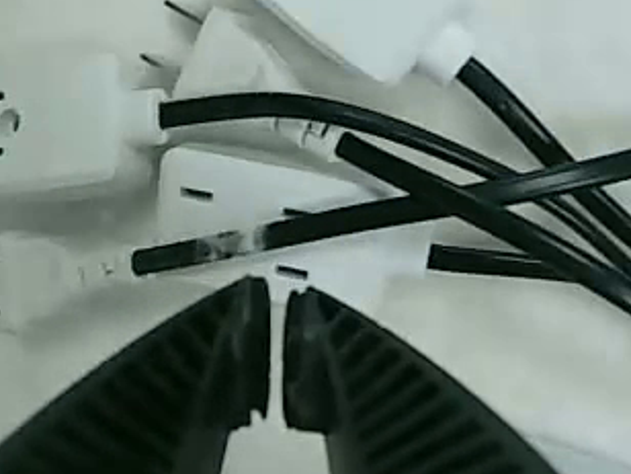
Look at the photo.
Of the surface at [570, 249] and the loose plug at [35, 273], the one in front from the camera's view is the surface at [570, 249].
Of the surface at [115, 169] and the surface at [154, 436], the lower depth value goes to the surface at [154, 436].
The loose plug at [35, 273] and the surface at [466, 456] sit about 14.3 cm from each other.
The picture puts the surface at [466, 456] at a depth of 10.0 cm.
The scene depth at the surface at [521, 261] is 18.4 cm.
